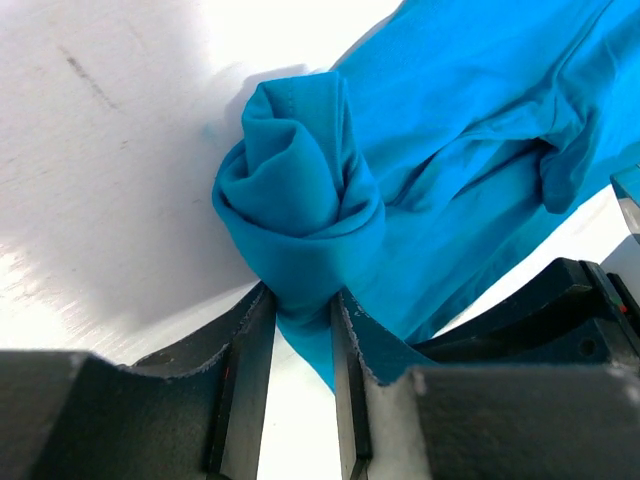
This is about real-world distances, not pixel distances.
Prompt: Please give distance of point 637,160 from point 448,54.
Response: Roughly 22.6 centimetres

Prompt: Checking: how far is point 192,453 from my camera right now?
Response: Roughly 6.2 centimetres

Prompt: If I'm looking through this camera, how far away is point 253,428?
Response: Roughly 10.2 centimetres

Prompt: farther from camera: point 448,54 or point 637,160?
Response: Point 637,160

Prompt: What's the camera depth reading for point 287,101?
Response: Roughly 12.1 centimetres

